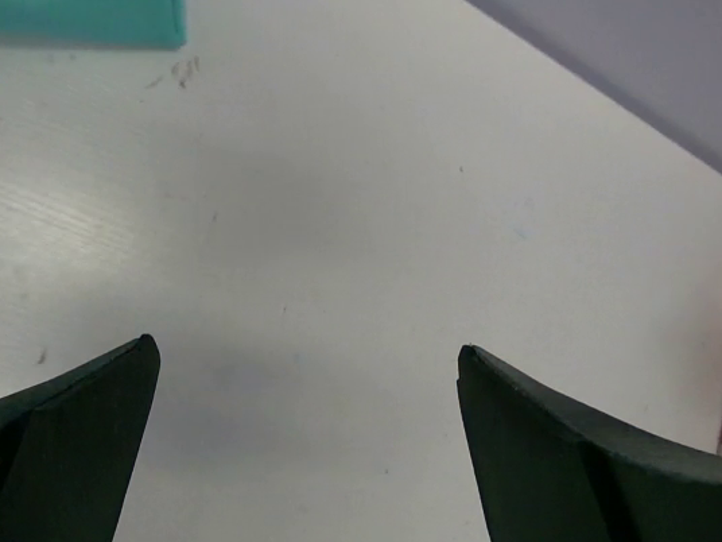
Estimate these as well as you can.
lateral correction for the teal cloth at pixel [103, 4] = Left
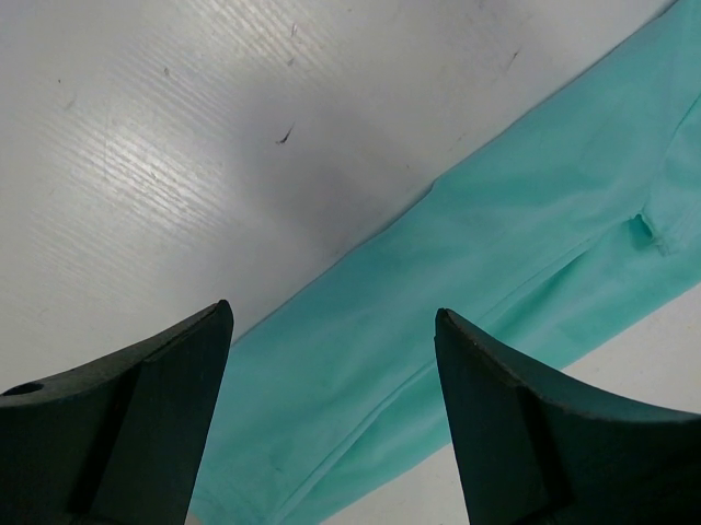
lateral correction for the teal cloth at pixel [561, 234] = Right
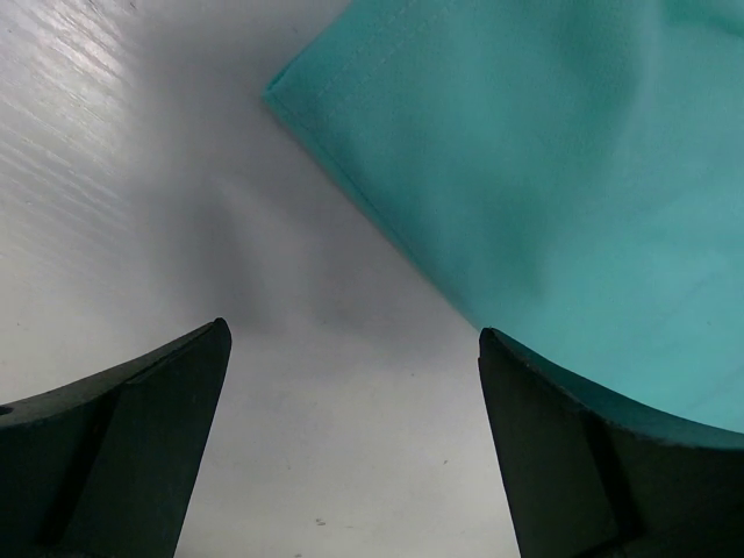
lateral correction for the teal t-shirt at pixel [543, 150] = Right
